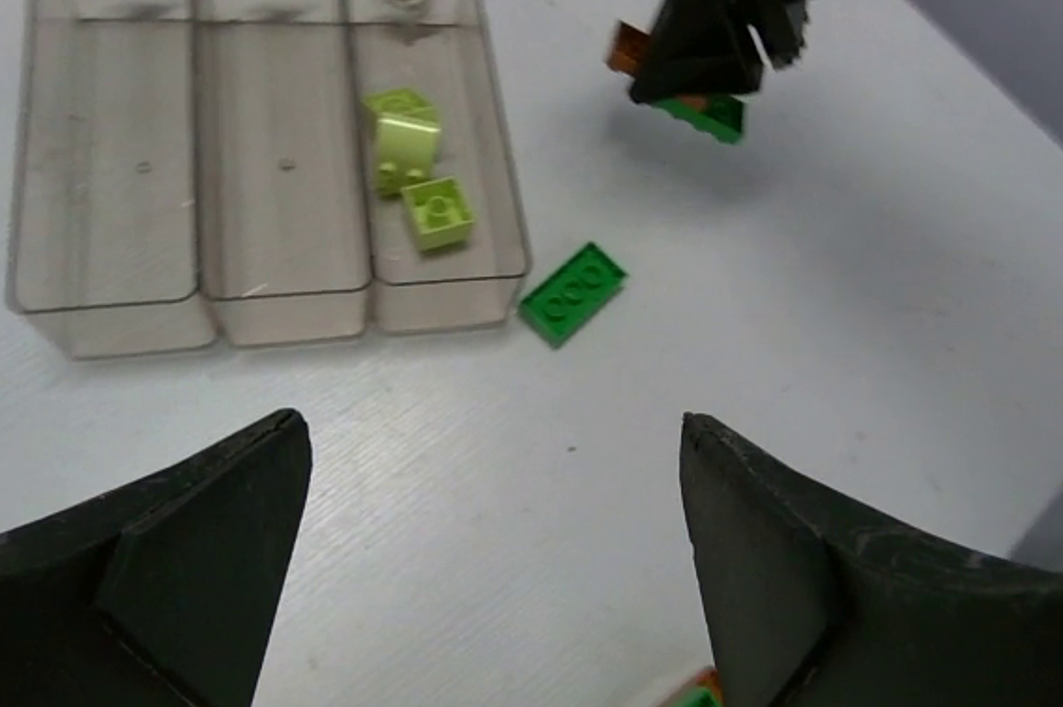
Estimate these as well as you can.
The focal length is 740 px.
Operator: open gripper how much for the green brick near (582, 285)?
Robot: 3 centimeters
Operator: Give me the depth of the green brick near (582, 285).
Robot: 43 centimeters
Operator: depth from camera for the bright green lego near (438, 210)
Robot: 43 centimeters
